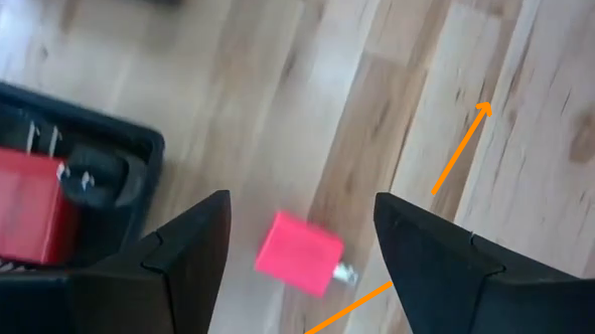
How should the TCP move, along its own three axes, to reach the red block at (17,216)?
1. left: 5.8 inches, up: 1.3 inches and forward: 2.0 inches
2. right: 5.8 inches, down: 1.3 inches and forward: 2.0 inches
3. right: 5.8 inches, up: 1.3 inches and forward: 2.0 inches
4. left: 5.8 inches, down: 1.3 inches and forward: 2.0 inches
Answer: 4. left: 5.8 inches, down: 1.3 inches and forward: 2.0 inches
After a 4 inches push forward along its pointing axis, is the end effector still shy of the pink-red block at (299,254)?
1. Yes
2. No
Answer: 2. No
